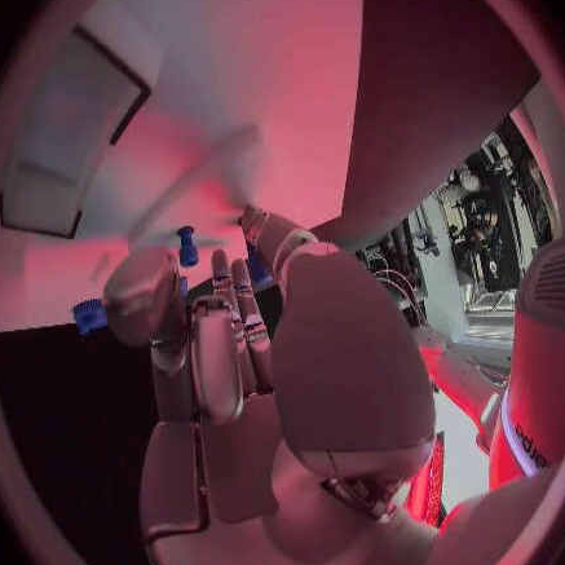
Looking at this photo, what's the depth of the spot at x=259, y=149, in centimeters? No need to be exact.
It's 8 centimeters away.

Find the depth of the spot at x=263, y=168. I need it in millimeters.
Estimated at 99 millimeters.

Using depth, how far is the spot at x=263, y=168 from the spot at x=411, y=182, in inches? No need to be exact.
Approximately 8 inches.

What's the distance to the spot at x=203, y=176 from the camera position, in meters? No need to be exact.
Depth: 0.08 meters.

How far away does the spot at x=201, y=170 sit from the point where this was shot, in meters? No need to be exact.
Roughly 0.08 meters from the viewpoint.

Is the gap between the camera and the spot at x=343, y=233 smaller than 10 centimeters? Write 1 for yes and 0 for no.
0

